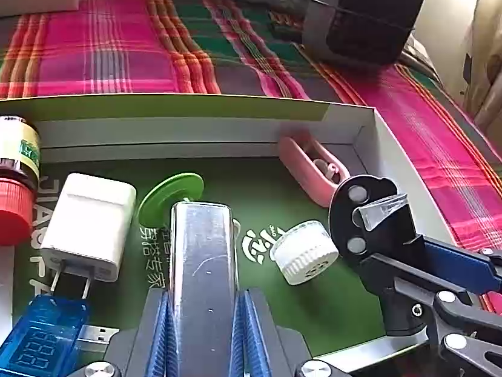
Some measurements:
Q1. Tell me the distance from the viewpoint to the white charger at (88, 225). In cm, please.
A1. 14.7 cm

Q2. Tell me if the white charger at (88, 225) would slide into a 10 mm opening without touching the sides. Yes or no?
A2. no

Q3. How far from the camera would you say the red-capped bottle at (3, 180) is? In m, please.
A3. 0.141 m

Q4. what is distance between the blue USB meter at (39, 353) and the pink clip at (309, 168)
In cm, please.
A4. 16.2 cm

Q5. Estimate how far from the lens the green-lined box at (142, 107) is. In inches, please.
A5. 7.4 in

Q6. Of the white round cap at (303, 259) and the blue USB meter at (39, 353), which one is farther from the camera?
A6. the white round cap

